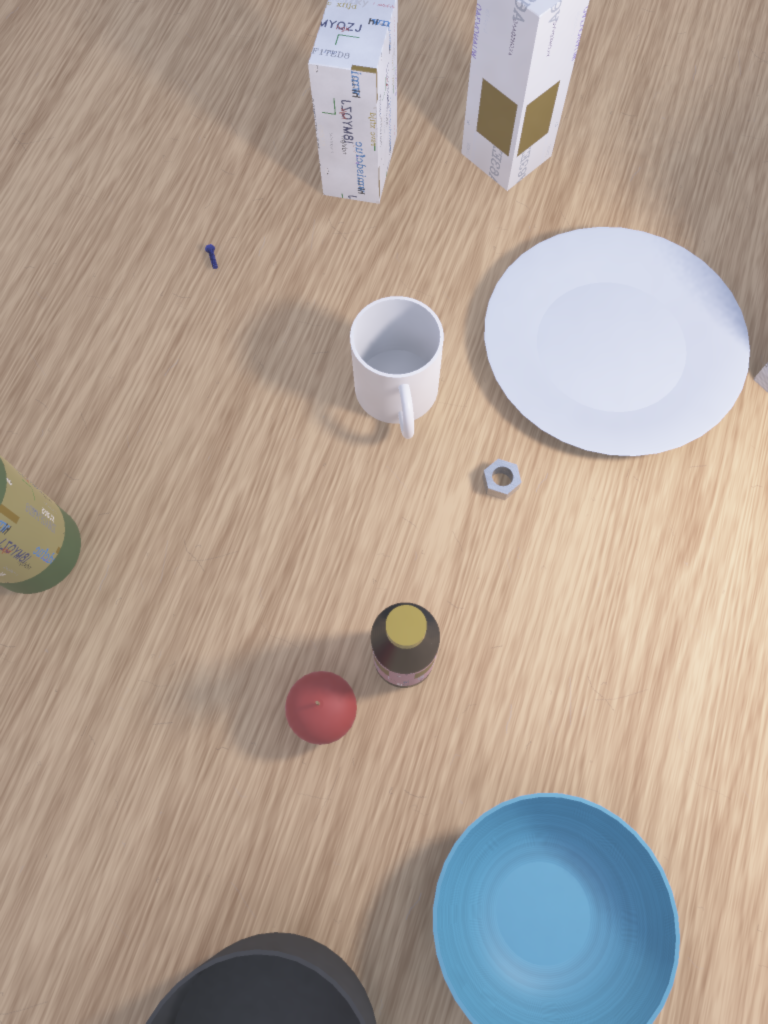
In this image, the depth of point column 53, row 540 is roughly 0.701 m.
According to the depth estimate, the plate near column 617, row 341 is 0.822 m from the camera.
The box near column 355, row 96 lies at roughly 0.757 m from the camera.
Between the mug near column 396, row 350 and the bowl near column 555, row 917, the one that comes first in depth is the bowl.
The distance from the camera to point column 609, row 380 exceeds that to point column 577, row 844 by 0.153 m.
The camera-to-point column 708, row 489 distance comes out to 0.771 m.
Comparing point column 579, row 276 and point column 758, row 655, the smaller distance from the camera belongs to point column 758, row 655.
